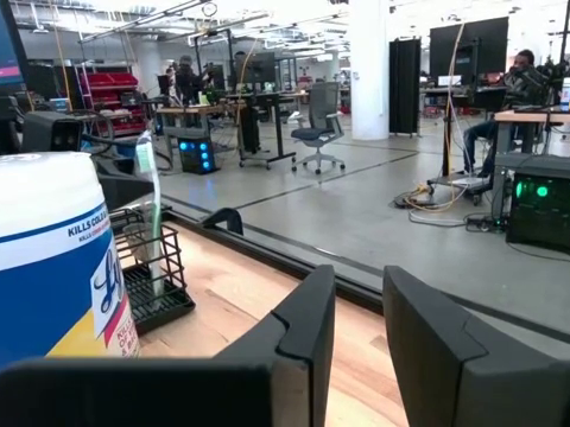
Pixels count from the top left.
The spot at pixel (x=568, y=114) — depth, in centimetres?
It's 225 centimetres away.
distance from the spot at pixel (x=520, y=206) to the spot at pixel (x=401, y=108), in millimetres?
About 3560 millimetres.
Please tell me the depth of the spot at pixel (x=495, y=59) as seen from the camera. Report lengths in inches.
Depth: 120 inches.
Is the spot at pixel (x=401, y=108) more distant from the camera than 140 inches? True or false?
true
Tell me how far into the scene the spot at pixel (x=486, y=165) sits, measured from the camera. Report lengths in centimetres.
The depth is 360 centimetres.
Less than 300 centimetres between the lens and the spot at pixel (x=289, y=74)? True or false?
false
